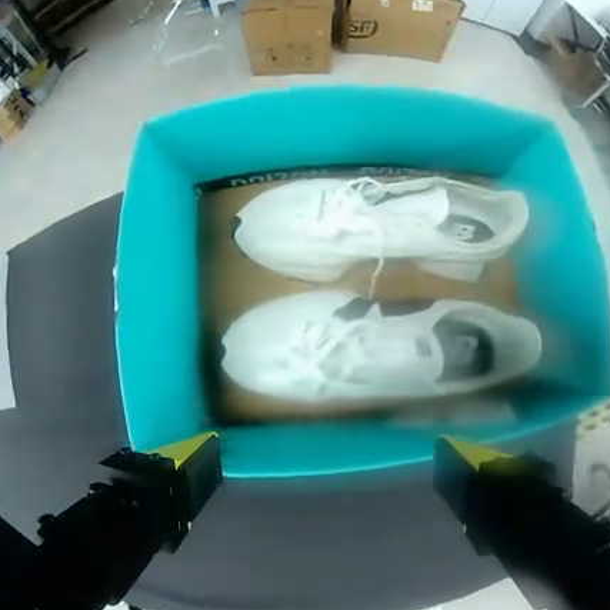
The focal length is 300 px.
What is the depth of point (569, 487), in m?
0.33
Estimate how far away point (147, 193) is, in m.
0.20
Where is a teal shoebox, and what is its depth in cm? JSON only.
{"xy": [315, 126], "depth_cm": 23.4}
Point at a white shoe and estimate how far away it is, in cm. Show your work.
Pixel: (315, 345)
Edge pixels: (381, 302), (381, 397)
Apparent span = 397 − 302 = 95 px
Actual span ≈ 8.2 cm
Depth = focal length × actual span / apparent span = 300 × 8.2 / 95 = 25.9 cm
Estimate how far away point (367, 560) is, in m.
0.32
